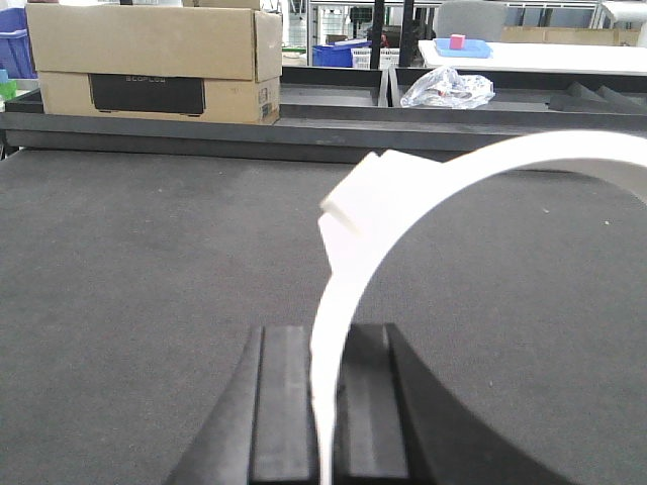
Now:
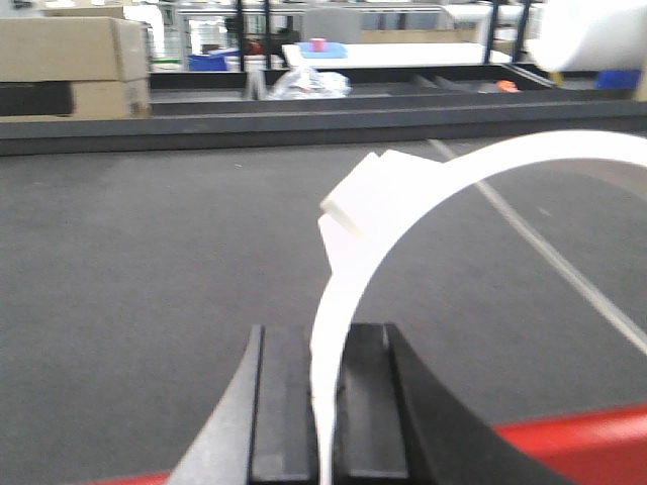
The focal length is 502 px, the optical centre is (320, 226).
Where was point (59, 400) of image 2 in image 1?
out of view
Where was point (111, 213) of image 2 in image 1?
[232, 236]
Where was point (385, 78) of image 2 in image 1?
[536, 84]
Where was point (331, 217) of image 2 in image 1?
moved
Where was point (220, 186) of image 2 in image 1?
hidden
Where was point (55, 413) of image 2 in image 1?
out of view
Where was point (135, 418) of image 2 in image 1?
out of view
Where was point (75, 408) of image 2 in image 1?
out of view
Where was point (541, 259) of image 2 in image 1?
out of view
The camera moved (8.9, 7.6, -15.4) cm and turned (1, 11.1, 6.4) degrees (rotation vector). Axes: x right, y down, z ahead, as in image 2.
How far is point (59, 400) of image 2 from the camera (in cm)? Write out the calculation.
Same point in image 1: out of view, so can't triangulate
Depth: about 52.7 cm
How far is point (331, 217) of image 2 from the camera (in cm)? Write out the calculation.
Same point in image 1: it moved, so can't triangulate
Depth: about 22.2 cm
